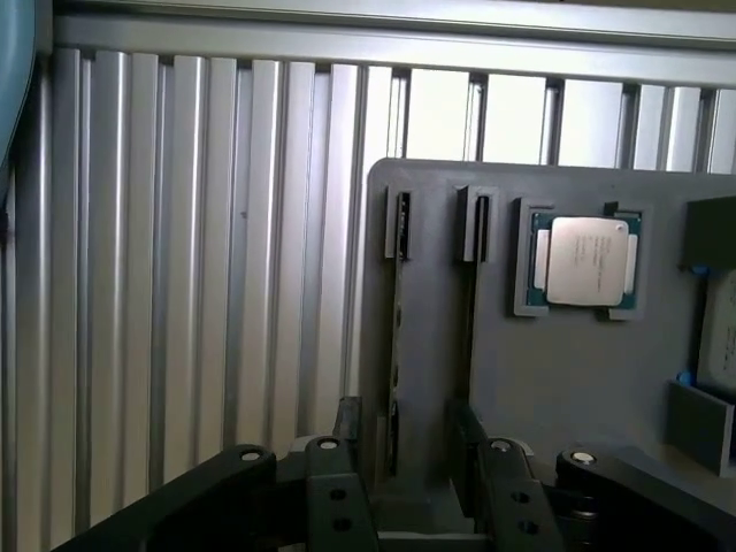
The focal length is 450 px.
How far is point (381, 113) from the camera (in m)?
0.229
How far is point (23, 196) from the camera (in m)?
0.230
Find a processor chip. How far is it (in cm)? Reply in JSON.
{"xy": [589, 247], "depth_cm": 21.5}
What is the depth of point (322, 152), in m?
0.231
